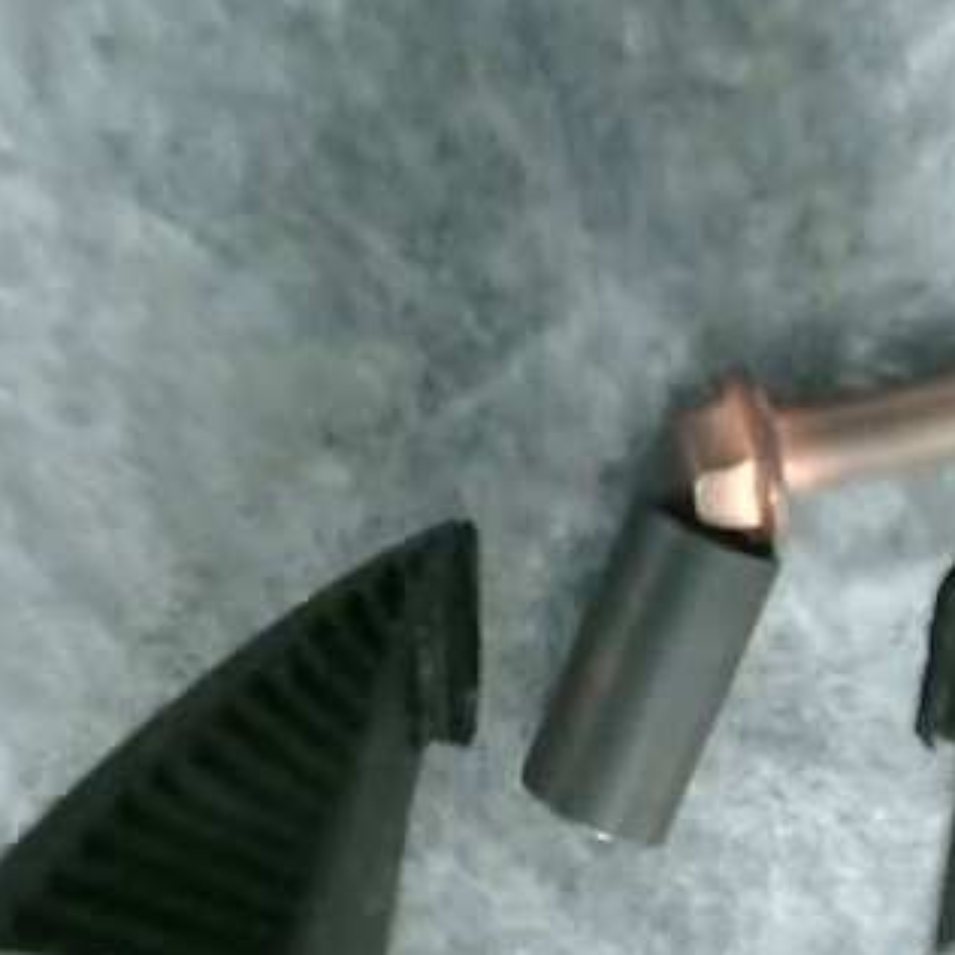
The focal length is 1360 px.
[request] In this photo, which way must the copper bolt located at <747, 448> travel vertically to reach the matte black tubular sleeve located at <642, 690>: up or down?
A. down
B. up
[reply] A
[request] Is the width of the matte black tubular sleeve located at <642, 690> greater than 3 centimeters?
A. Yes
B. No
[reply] B
